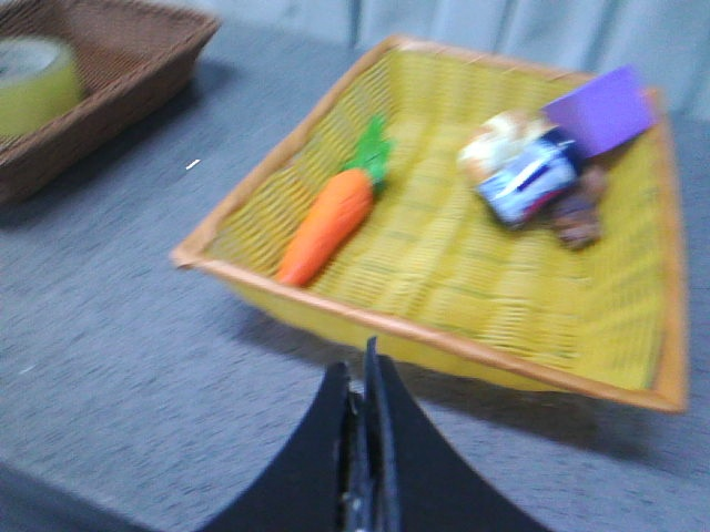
Estimate the camera's range to the spot at pixel x=123, y=177.
[A] 1.041 meters [B] 0.505 meters [C] 0.245 meters [D] 0.119 meters
Answer:
B
distance camera the spot at pixel x=493, y=433
[A] 0.328 meters [B] 0.799 meters [C] 1.248 meters [D] 0.512 meters
Answer:
A
Camera distance of the spot at pixel x=335, y=74?
[A] 2.602 meters [B] 1.672 meters [C] 0.690 meters [D] 1.074 meters
Answer:
C
Compare the depth of the spot at pixel x=467, y=207 and the spot at pixel x=19, y=306; which is closer to the camera?
[A] the spot at pixel x=467, y=207 [B] the spot at pixel x=19, y=306
Answer:
B
